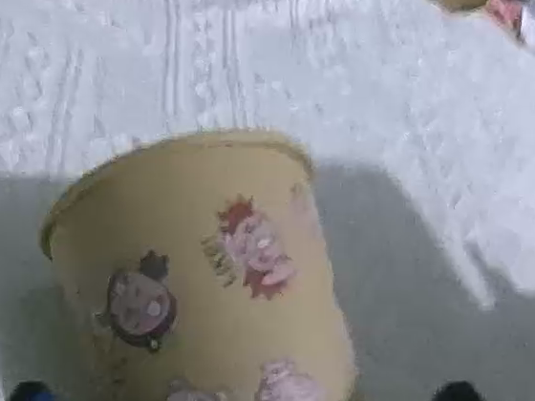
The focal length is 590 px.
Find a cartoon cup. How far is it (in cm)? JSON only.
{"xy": [211, 338], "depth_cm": 10.9}
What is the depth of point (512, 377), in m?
0.23
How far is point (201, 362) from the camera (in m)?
0.11
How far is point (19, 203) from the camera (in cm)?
17.5
